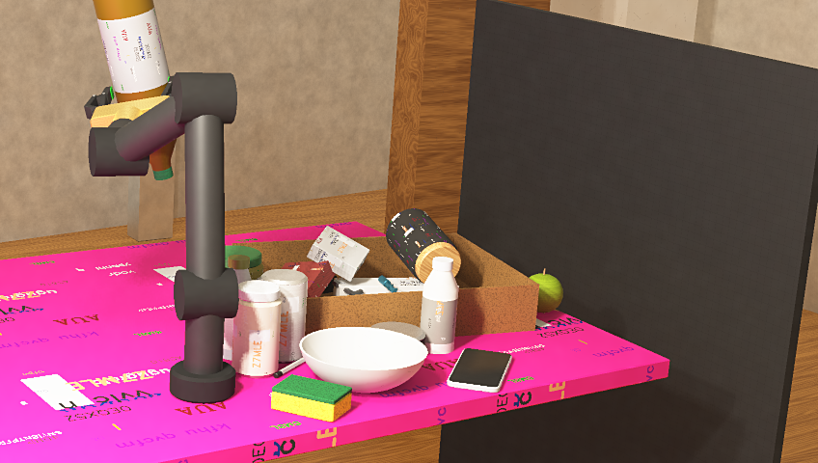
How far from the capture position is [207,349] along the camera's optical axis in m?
2.011

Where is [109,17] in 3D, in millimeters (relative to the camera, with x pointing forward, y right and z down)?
(2309, -447, -319)

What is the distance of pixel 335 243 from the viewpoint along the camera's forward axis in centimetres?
242.5

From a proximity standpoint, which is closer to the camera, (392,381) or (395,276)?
(392,381)

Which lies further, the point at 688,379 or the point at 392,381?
the point at 688,379

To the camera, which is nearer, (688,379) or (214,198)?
(214,198)

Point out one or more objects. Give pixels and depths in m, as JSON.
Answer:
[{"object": "bottle", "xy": [440, 307], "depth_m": 2.248}, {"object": "jar", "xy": [257, 330], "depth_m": 2.093}]

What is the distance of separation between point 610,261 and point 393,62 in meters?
3.571

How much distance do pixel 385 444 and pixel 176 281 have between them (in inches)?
72.81

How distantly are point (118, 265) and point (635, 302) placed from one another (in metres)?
0.903

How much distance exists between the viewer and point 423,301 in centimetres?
226.2

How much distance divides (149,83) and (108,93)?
2.52 inches

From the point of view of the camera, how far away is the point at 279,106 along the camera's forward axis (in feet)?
19.394

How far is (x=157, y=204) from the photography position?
536.9 cm

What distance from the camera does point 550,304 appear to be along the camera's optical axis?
2.470 metres

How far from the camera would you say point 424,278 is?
243.6cm

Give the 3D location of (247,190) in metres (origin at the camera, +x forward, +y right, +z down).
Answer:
(5.904, -0.616, -0.156)

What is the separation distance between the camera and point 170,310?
7.794ft
